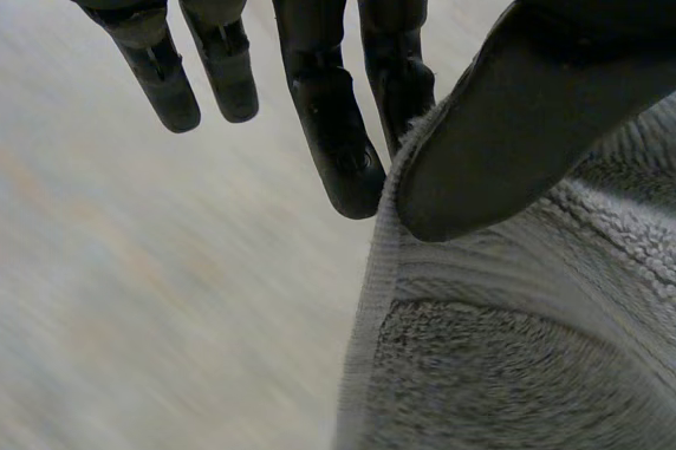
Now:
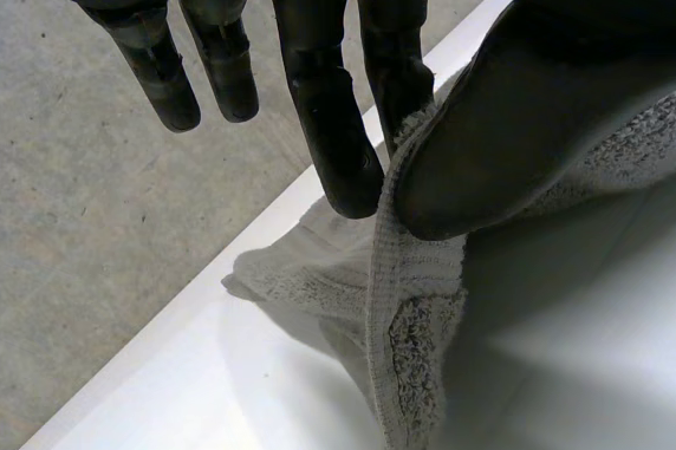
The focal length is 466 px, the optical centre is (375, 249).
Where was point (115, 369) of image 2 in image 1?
out of view
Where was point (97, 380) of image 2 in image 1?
out of view
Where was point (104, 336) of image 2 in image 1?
out of view
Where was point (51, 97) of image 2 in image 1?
[324, 327]
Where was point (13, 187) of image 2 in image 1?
[280, 414]
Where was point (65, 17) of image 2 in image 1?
[346, 255]
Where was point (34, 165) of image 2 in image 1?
[301, 393]
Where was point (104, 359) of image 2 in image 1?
out of view
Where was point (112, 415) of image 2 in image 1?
out of view
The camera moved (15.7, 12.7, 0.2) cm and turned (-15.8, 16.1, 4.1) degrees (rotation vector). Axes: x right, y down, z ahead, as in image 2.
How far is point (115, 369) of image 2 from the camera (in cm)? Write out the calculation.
Same point in image 1: out of view, so can't triangulate
Estimated depth ≈ 53.3 cm
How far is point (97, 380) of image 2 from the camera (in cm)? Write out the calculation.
Same point in image 1: out of view, so can't triangulate
Estimated depth ≈ 54.1 cm
